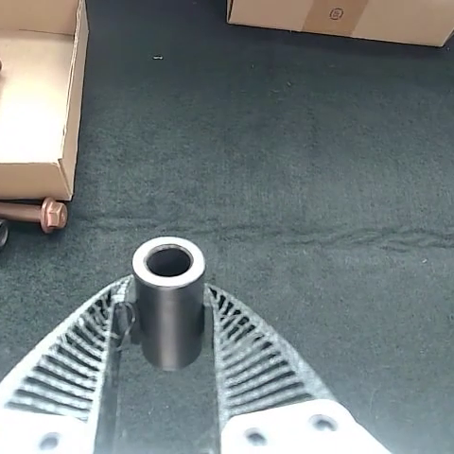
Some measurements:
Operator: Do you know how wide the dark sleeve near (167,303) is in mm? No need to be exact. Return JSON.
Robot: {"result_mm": 19}
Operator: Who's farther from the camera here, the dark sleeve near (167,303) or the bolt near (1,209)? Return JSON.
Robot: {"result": "bolt"}
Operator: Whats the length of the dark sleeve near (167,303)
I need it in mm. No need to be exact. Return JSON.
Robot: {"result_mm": 40}
